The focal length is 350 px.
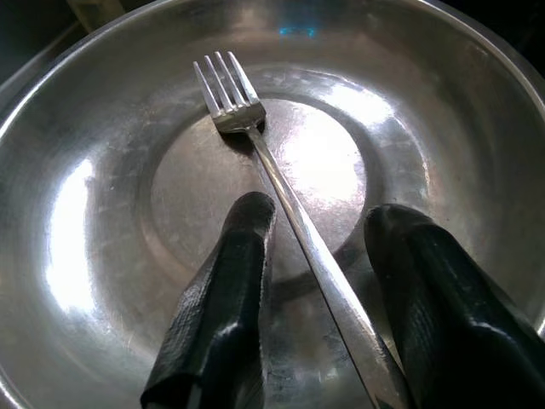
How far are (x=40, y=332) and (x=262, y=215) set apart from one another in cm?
7.8

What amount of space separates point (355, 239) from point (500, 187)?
0.049 m

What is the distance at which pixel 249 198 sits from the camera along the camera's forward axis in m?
0.106

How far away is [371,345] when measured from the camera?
0.235 feet

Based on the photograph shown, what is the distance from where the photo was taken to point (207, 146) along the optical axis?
0.152 meters

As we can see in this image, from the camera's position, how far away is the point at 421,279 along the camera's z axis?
6.7cm

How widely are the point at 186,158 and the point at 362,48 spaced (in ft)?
0.300

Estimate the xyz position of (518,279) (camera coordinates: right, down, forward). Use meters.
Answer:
(0.068, 0.023, 0.094)

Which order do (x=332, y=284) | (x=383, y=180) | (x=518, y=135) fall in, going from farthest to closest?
(x=383, y=180)
(x=518, y=135)
(x=332, y=284)

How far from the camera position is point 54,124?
137 mm

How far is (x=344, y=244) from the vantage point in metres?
0.119

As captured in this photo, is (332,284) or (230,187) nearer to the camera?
(332,284)

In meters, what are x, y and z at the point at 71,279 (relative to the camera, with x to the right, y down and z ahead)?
(-0.072, 0.029, 0.119)

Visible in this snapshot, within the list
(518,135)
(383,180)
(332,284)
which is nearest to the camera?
(332,284)

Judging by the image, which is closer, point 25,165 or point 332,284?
point 332,284

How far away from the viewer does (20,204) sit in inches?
4.83

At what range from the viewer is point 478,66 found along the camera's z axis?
0.392 feet

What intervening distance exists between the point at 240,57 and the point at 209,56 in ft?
0.048

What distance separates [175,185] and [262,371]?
96 millimetres

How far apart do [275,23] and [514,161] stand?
112 millimetres

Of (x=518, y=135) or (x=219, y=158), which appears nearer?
(x=518, y=135)

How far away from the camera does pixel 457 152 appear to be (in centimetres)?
12.3

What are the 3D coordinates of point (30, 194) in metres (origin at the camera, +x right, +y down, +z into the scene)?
(-0.092, -0.001, 0.126)
